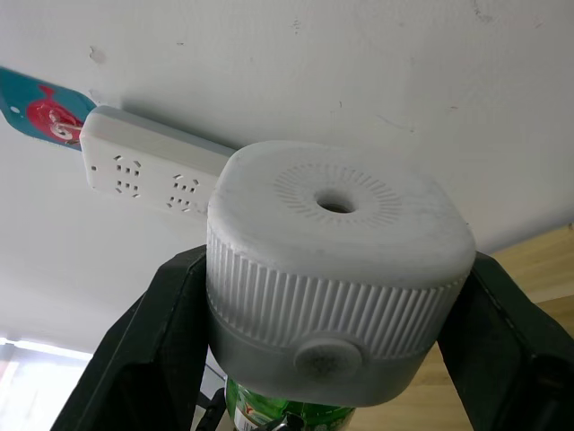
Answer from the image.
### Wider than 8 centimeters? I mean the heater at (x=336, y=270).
No

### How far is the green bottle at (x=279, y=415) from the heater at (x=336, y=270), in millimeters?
52 millimeters

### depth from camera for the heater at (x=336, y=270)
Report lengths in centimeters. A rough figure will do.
6 centimeters

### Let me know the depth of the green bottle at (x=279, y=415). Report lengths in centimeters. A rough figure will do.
9 centimeters

